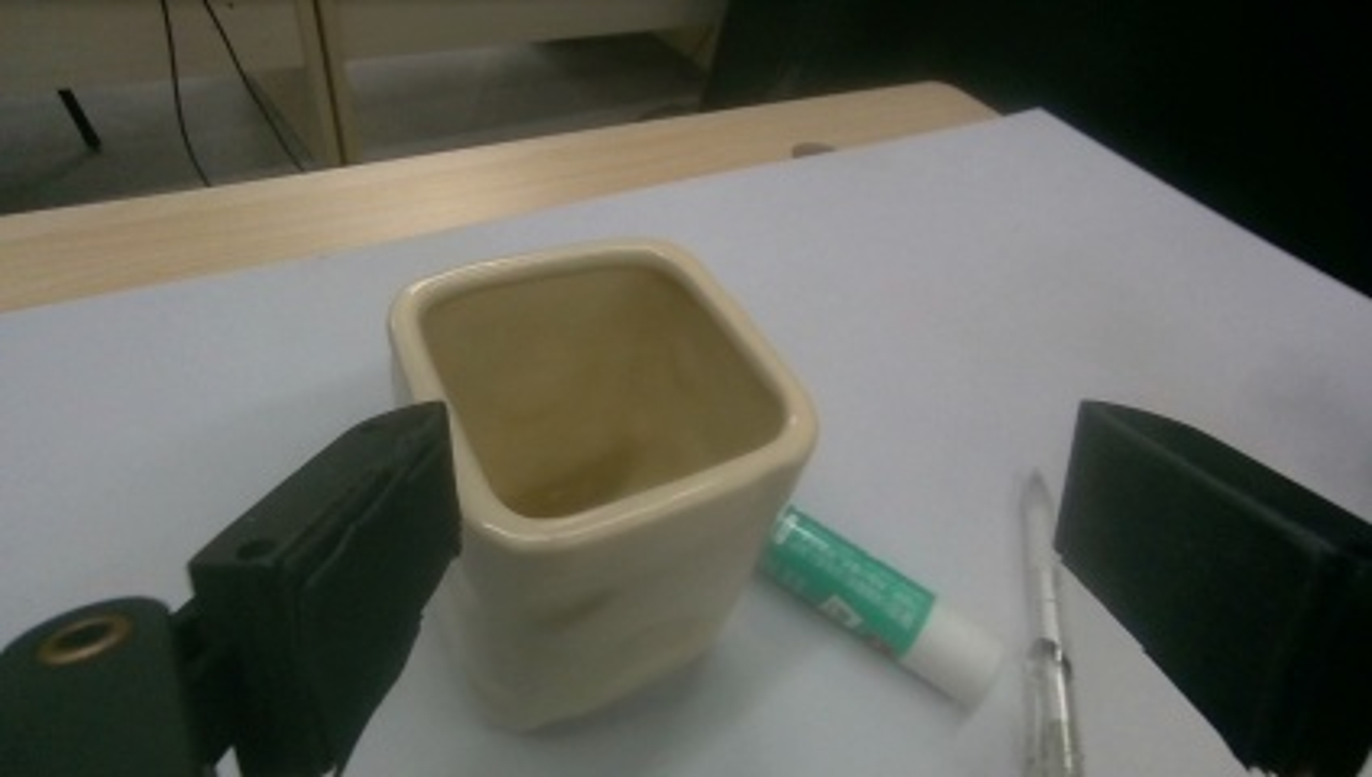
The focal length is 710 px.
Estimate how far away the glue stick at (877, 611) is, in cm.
23.0
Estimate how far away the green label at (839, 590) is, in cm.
23.0
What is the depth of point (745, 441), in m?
0.178
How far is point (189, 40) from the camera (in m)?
1.104
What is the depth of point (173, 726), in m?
0.048
